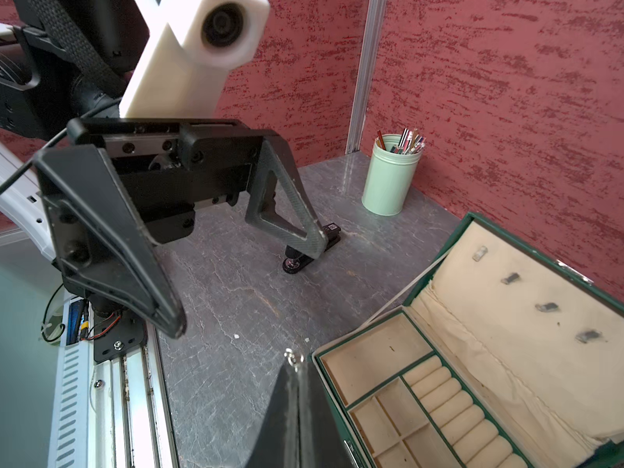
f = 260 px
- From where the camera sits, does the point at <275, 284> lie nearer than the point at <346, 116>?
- yes
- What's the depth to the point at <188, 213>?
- 16.6 cm
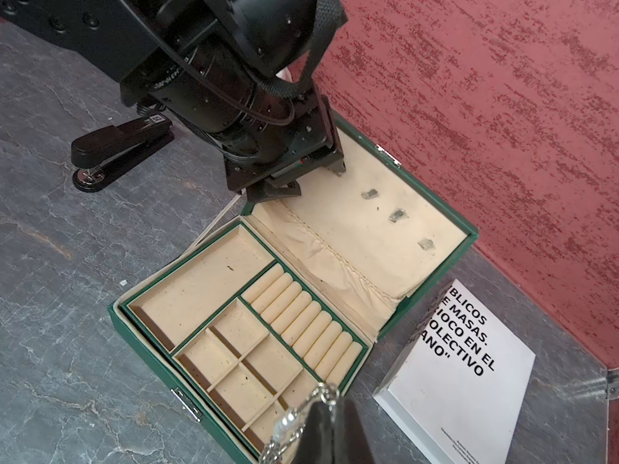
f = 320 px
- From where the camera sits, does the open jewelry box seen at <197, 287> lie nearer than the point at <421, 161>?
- yes
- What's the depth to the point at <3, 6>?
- 14.4 cm
